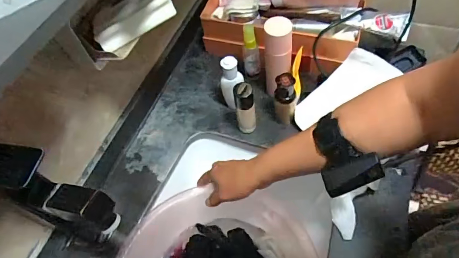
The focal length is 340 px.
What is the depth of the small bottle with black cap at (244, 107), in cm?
60.4
